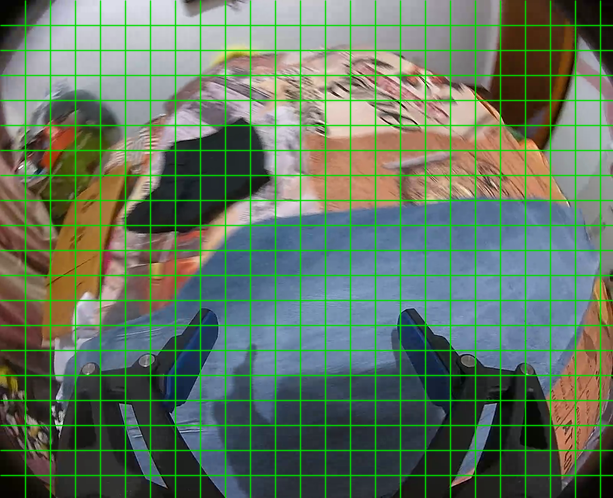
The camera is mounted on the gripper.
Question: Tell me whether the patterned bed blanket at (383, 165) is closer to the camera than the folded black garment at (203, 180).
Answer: Yes.

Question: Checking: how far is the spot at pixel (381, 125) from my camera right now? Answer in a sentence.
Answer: In camera coordinates, the spot at pixel (381, 125) has a depth of 11.7 inches.

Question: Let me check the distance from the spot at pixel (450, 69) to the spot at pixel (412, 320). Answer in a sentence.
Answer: As the crow flies, the spot at pixel (450, 69) to the spot at pixel (412, 320) is 86.4 inches.

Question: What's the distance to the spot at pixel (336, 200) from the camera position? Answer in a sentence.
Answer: The spot at pixel (336, 200) is at a depth of 9.1 inches.

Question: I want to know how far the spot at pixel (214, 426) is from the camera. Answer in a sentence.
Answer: Measured from the camera, the spot at pixel (214, 426) is 4.8 inches away.

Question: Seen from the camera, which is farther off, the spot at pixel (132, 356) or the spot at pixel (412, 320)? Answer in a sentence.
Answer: Of the spot at pixel (132, 356) and the spot at pixel (412, 320), the camera is farther from the spot at pixel (132, 356).

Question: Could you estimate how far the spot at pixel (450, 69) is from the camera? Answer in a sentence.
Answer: The camera is separated from the spot at pixel (450, 69) by 48.9 inches.

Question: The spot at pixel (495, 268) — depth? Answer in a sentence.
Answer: Along the camera's viewing axis, the spot at pixel (495, 268) is 6.0 inches out.

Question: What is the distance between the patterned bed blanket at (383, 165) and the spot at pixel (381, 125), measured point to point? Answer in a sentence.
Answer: As the crow flies, the patterned bed blanket at (383, 165) to the spot at pixel (381, 125) is 3.3 inches.

